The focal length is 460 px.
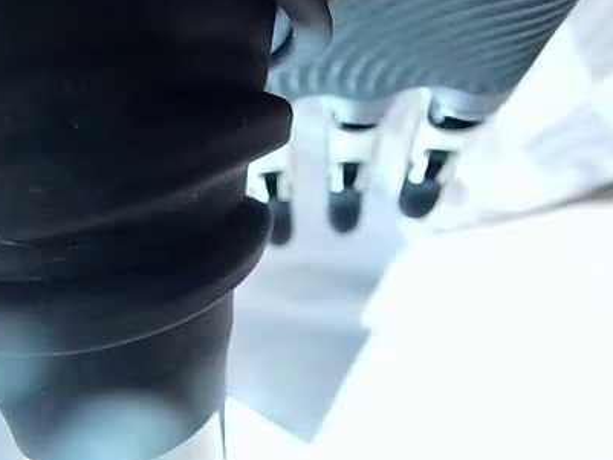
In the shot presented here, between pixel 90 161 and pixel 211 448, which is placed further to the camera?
pixel 211 448

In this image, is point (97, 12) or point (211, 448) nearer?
point (97, 12)

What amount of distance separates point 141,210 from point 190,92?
0.047 ft

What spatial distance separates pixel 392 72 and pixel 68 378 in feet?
0.263

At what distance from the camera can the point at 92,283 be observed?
0.057 m

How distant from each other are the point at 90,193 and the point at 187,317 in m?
0.022

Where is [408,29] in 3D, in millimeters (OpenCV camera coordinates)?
(18, -35, 84)

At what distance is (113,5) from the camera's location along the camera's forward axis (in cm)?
4.3

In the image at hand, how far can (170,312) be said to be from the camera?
5.9 cm

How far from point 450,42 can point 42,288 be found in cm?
7.7

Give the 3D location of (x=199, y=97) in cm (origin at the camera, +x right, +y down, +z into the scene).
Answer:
(-1.2, -1.5, 5.3)

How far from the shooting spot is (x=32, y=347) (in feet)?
0.188

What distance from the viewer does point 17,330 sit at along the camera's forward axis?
0.186ft

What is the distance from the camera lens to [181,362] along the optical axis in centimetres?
7.0

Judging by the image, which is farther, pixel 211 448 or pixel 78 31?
pixel 211 448

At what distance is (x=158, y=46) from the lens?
0.158ft

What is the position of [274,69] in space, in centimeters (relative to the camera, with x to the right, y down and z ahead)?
(-0.6, -2.8, 8.1)

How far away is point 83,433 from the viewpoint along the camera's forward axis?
0.230ft

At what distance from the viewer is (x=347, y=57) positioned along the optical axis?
0.299 ft
